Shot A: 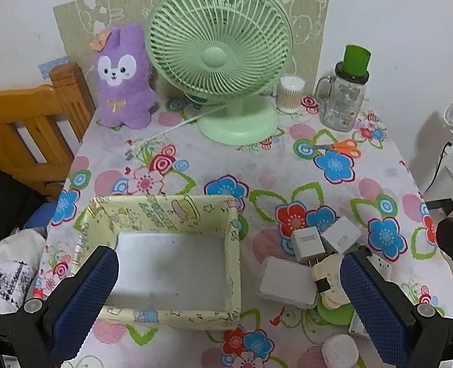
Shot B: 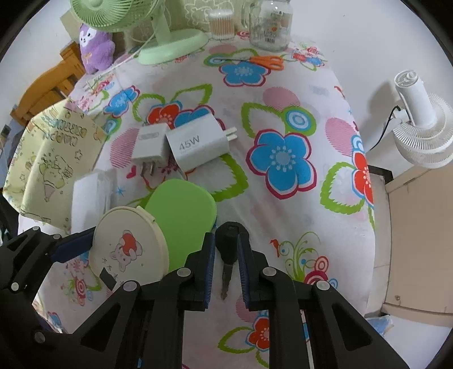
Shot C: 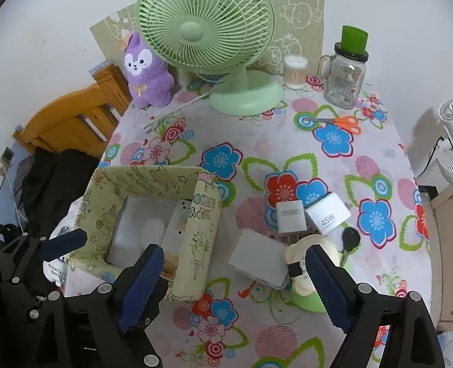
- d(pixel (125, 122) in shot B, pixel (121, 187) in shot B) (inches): 4.3
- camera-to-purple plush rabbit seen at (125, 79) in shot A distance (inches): 19.3
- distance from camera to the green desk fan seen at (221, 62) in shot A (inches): 13.7
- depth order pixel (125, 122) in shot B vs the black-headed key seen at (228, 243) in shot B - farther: pixel (125, 122) in shot B
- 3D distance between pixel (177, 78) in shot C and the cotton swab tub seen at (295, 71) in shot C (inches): 13.2
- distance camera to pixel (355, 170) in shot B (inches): 6.7
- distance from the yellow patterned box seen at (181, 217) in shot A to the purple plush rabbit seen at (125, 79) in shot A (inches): 12.5
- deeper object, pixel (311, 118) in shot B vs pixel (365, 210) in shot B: pixel (311, 118) in shot B
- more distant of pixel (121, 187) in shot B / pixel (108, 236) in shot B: pixel (121, 187) in shot B
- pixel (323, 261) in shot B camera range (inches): 5.7
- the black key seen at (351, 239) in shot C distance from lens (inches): 9.5
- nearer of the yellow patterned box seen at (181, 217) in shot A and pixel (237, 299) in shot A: pixel (237, 299) in shot A
